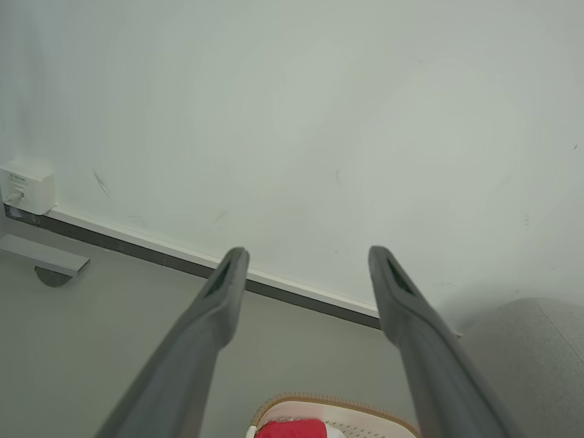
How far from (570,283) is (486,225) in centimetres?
31.2

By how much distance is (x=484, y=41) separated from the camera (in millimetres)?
476

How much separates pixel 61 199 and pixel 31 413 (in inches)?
17.37

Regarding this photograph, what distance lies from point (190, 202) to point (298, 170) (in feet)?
0.813

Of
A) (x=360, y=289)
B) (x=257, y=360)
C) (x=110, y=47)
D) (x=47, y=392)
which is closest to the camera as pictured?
(x=47, y=392)

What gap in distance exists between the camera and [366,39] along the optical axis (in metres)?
0.489

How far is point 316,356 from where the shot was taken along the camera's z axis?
2.189 feet

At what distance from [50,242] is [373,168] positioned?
0.734m

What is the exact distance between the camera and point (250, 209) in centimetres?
65.5

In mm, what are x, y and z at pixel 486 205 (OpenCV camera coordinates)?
(413, -29, 611)

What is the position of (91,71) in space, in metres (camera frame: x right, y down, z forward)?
(-0.359, -0.265, 0.539)

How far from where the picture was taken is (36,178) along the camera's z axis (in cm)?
60.4

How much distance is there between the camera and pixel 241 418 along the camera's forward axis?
50.5 centimetres

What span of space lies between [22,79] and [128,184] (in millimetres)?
258

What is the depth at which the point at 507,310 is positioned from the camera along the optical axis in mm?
591

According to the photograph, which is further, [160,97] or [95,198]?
[95,198]

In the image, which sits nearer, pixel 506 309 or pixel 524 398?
pixel 524 398

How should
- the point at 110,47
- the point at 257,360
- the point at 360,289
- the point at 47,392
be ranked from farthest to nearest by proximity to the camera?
the point at 360,289, the point at 257,360, the point at 110,47, the point at 47,392

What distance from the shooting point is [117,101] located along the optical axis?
562 mm

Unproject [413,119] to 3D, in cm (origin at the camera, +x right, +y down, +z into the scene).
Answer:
(22.3, -18.2, 54.2)

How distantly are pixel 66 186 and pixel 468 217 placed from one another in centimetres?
88.1

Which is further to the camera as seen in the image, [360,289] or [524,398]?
[360,289]

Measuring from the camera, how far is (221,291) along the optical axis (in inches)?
3.43
